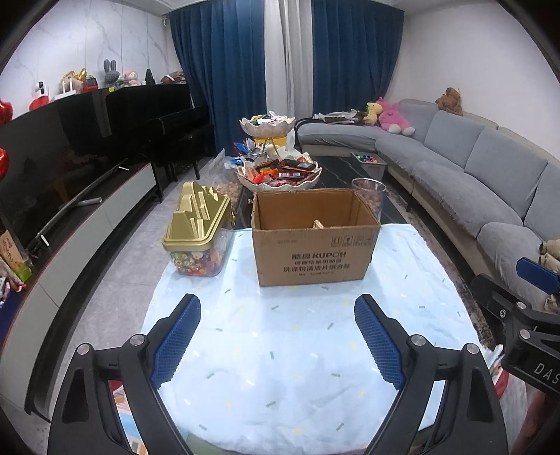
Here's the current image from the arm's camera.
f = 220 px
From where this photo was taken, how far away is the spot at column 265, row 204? Roughly 0.49 metres.
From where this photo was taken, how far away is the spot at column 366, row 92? Roughly 2.14 metres.
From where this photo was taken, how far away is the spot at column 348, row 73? Roughly 2.02 metres.
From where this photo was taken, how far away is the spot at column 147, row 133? Roughly 1.37 metres.
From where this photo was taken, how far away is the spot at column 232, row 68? Roughly 1.94 metres.
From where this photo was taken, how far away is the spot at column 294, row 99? Roughly 2.27 metres.
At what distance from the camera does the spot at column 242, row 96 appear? Roughly 2.16 metres.
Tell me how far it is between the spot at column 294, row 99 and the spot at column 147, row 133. Roughly 1.78 metres.
